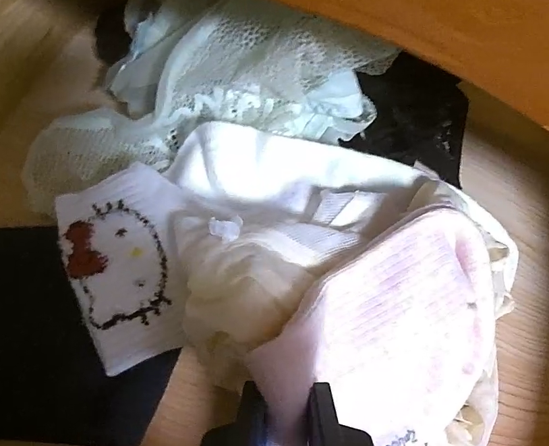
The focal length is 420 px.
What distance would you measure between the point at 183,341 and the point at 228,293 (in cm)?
3.0

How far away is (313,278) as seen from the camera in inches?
5.12

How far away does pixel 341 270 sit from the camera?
0.425ft

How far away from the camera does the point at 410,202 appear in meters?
0.161

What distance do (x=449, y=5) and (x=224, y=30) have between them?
3.43 inches

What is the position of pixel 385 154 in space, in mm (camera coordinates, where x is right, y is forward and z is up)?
(53, 193, 34)

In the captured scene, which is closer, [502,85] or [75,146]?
[502,85]

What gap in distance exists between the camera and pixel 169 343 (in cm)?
13.7

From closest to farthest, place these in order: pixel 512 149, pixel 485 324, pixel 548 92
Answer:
pixel 548 92 → pixel 485 324 → pixel 512 149

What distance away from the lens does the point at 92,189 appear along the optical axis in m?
0.145

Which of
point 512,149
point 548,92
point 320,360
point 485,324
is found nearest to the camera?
point 548,92

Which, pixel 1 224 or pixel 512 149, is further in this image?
pixel 512 149

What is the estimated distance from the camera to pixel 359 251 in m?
0.137

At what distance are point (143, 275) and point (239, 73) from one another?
0.265ft

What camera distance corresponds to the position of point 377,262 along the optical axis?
0.133m

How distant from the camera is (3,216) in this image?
158 millimetres

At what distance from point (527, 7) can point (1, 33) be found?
0.200 metres

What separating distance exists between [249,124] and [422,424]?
5.05 inches

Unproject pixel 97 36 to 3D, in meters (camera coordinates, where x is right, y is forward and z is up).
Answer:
(-0.099, 0.204, 0.110)

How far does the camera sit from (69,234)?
0.137 metres

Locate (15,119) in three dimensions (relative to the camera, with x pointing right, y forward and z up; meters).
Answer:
(-0.133, 0.180, 0.059)

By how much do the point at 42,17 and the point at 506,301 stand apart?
0.918ft

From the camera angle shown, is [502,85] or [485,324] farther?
[485,324]
